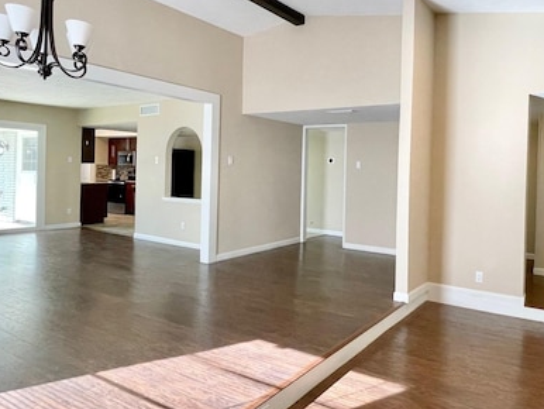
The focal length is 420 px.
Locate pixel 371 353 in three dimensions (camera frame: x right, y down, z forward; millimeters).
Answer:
(831, 1208, 3436)

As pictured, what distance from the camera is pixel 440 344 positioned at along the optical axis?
3509 millimetres

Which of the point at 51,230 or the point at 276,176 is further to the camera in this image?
the point at 51,230

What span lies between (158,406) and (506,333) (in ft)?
9.86

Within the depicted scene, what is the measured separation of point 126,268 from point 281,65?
11.4 feet

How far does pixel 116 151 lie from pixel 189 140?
19.4 feet

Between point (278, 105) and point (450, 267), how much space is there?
322 centimetres

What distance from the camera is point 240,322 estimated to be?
3.90 metres

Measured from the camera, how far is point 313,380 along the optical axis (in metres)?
3.03

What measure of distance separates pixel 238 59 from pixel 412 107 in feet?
10.4

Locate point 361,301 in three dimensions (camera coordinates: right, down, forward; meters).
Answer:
(0.95, 0.99, 4.33)

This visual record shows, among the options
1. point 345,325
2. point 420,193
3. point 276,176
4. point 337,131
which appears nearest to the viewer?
point 345,325

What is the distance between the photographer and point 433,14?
4.38 meters

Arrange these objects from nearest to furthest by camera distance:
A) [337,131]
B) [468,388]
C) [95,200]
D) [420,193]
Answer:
[468,388] → [420,193] → [337,131] → [95,200]

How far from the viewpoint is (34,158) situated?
966 cm

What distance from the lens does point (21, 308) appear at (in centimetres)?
443

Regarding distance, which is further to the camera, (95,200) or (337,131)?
(95,200)

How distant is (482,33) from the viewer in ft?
13.5

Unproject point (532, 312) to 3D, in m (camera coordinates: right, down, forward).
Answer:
(2.68, 1.11, 4.02)

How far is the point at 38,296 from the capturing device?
480cm

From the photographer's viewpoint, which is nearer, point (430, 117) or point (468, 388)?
point (468, 388)

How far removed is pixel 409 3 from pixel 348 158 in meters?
3.36

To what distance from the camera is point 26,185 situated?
967 cm
